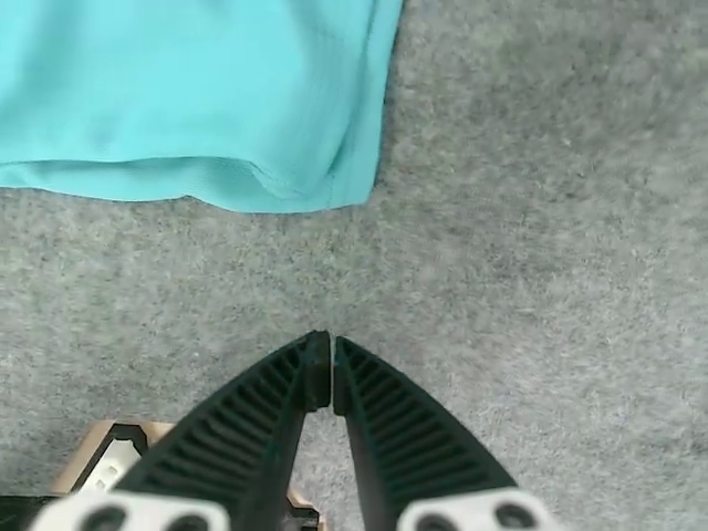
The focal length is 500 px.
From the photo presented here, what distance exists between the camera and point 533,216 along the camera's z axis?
0.23m

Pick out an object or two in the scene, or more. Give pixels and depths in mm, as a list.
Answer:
- teal shirt (200,100): 201 mm

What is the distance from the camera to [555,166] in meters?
0.23

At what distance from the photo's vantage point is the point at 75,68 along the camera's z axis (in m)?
0.20

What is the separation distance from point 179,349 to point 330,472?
10.7cm

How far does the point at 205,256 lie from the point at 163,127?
0.06 m

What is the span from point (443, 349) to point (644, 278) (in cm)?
10.4

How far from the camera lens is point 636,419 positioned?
27.5cm

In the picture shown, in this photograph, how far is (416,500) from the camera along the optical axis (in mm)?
79

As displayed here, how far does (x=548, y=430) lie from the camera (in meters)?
0.28

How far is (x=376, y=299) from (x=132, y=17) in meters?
0.16

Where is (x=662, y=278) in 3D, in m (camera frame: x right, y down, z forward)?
(0.146, 0.006, 0.247)

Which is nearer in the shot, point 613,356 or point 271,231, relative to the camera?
point 271,231

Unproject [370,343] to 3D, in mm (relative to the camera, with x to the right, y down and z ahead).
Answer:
(2, 39, 251)

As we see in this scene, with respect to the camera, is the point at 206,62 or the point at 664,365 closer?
the point at 206,62

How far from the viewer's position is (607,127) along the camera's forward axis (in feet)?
0.72

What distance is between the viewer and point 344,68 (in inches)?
7.97

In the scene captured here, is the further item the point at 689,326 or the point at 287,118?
the point at 689,326
